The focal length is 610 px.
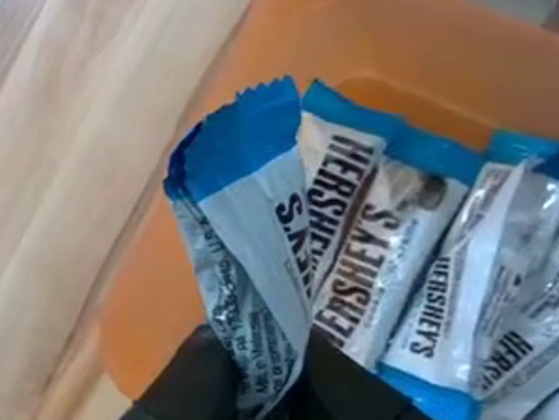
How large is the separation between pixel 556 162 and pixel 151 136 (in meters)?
0.139

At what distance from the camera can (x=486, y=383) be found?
18.1cm

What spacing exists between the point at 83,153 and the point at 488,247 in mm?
155

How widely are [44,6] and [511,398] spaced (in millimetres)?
228

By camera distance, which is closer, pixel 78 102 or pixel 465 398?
pixel 465 398

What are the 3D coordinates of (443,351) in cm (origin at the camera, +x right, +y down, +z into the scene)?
(4.6, 4.1, 18.1)

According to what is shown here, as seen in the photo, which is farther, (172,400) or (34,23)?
(34,23)

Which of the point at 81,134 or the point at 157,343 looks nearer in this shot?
the point at 157,343

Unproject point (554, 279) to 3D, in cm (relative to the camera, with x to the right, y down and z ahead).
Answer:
(7.7, 2.0, 18.3)

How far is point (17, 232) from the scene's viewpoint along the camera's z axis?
24.6 centimetres

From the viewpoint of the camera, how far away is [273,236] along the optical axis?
8.7cm

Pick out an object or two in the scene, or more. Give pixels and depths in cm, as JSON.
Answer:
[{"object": "blue-and-white candy", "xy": [239, 270], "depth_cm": 8.7}]

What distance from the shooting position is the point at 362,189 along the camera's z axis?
0.666 ft

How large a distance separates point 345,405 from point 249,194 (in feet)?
0.100

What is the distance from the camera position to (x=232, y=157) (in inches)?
3.34

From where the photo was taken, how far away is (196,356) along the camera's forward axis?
89 mm

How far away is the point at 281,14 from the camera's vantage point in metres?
0.166

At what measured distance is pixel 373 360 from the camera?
0.629ft
